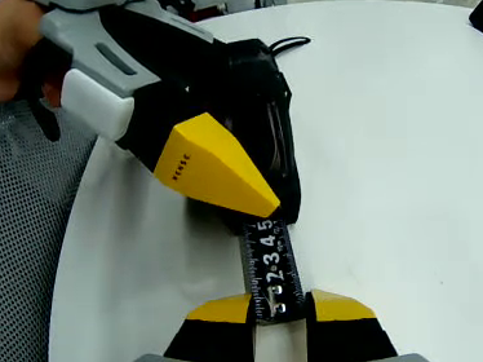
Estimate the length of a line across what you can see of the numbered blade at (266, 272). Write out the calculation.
Physical size: about 2.4 cm
Edges: (244, 278), (296, 266)
Apparent size = sqrt((296 - 244)^2 + (278 - 266)^2) = 53 px
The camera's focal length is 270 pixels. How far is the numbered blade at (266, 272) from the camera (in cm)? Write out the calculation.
Depth = focal length * physical size / apparent size = 270 * 2.4 / 53 = 12.2 cm
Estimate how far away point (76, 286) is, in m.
0.133
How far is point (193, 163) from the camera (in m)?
0.102
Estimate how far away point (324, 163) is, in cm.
18.1
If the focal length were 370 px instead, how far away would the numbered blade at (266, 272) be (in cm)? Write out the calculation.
Depth = focal length * physical size / apparent size = 370 * 2.4 / 53 = 16.8 cm
